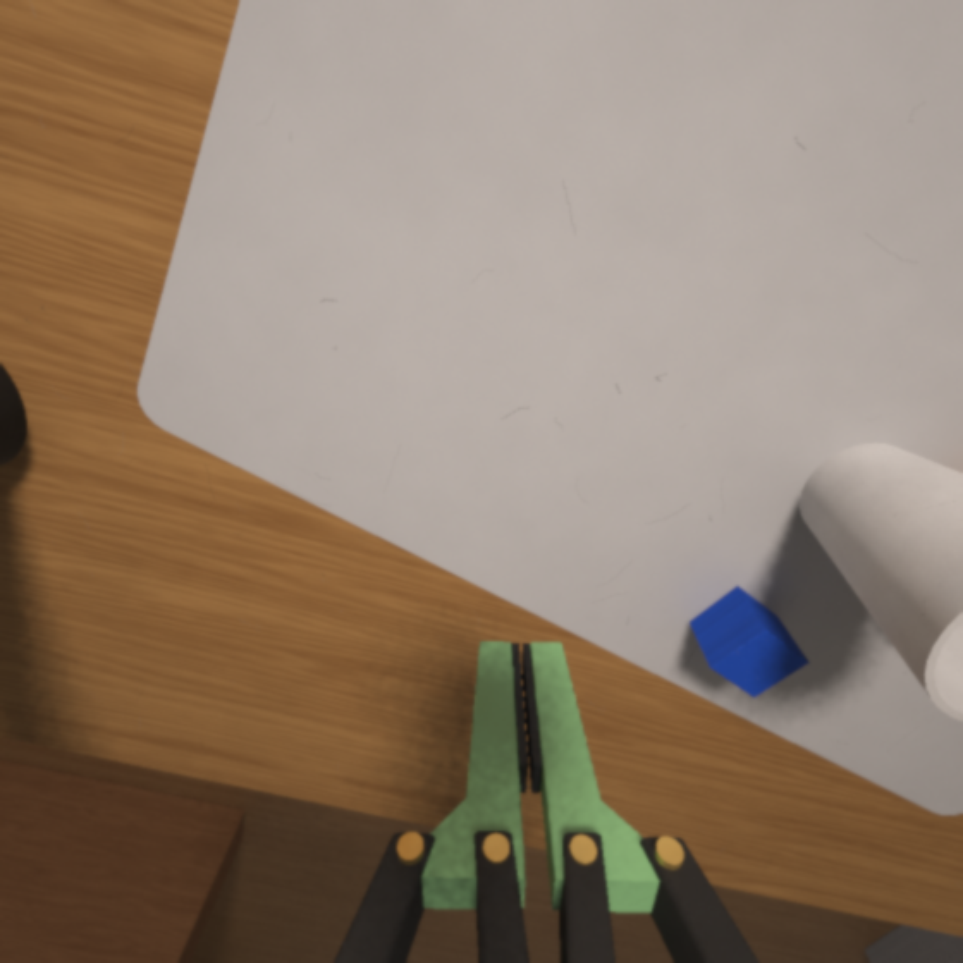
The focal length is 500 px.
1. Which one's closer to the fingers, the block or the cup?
cup
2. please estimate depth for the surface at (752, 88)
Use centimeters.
18.6
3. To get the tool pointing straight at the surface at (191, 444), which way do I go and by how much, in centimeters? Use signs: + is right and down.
-16.7, -0.9
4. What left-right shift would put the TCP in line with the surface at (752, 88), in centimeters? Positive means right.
8.9
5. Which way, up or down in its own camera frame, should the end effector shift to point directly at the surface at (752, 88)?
up
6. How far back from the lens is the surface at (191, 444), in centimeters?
26.6
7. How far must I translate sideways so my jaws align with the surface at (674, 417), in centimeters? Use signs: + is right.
8.3
